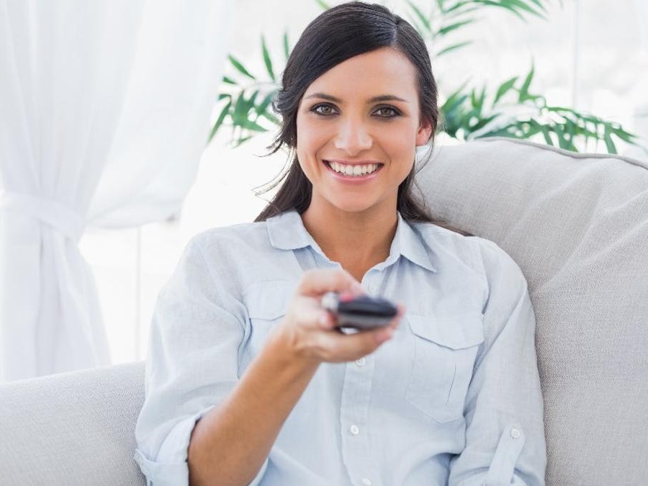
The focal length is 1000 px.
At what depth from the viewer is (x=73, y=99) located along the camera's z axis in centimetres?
205

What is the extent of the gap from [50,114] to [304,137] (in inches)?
30.3

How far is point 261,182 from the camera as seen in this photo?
121 inches

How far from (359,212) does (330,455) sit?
15.5 inches

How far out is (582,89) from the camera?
2.87 meters

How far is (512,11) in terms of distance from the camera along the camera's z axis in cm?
267

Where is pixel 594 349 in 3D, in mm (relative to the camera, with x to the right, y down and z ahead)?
(383, 151, 1400)

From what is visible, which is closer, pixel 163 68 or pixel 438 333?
pixel 438 333

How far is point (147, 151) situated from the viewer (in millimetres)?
2284

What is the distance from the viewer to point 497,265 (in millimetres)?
1540

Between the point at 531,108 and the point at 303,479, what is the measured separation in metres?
1.54

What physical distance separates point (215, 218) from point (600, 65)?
1241 mm

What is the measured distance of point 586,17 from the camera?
281 cm

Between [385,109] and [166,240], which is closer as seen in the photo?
[385,109]

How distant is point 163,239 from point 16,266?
3.74ft

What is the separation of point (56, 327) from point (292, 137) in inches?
32.0

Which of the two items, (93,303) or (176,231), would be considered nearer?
(93,303)

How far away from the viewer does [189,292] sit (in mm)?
1402

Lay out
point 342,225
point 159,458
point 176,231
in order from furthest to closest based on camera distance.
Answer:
point 176,231, point 342,225, point 159,458

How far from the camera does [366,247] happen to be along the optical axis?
158cm

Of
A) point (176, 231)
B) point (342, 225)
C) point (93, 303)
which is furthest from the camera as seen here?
point (176, 231)

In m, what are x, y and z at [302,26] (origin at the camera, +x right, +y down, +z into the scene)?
(-0.07, -0.65, 2.98)

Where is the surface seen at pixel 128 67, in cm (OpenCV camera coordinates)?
(-42, -38, 216)
